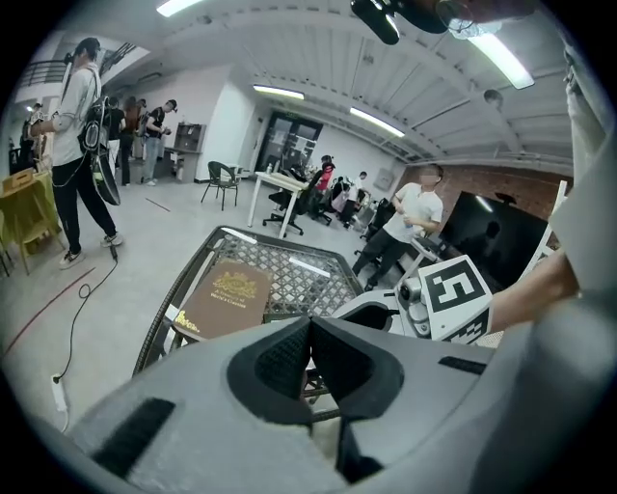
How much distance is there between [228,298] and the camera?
0.889 ft

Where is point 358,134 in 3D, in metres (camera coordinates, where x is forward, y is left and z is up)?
(3.536, -1.481, 3.272)

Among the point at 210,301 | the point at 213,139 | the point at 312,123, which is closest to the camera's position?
the point at 210,301

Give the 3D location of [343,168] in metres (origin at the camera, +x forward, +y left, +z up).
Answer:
(4.192, -1.131, 2.440)

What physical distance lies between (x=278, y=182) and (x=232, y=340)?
5.782ft

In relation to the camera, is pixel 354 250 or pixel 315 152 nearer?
pixel 354 250

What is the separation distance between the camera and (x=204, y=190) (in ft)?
8.07

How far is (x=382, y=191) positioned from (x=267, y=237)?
15.631 feet

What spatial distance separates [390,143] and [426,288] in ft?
16.35

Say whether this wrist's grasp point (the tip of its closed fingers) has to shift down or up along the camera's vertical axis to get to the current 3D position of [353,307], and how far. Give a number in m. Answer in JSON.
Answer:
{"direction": "down", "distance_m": 0.033}

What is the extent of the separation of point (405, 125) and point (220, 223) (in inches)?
160.15

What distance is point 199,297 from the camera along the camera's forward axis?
9.52 inches

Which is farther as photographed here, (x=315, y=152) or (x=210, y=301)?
(x=315, y=152)

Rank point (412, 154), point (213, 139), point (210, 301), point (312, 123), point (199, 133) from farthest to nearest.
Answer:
point (312, 123) > point (412, 154) > point (213, 139) > point (199, 133) > point (210, 301)

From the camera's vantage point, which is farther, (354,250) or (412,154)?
(412,154)

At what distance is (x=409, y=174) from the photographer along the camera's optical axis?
143.07 inches

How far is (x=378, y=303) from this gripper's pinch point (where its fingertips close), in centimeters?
11.1

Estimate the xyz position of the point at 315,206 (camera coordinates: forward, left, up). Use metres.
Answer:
(3.337, -0.187, 0.911)

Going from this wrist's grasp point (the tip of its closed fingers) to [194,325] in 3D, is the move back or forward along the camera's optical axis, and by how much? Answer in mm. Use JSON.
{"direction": "forward", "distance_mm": 84}

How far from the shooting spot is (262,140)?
13.811 ft

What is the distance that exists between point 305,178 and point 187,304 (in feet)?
8.31

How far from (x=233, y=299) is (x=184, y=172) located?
3520 millimetres

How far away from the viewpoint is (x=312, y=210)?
3.45 meters

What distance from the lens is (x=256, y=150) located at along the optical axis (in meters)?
4.25

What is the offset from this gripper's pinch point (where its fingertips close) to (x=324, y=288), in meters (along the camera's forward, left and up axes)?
(0.388, -0.051, -0.099)

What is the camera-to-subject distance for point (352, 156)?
4012 millimetres

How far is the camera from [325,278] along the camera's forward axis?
556 millimetres
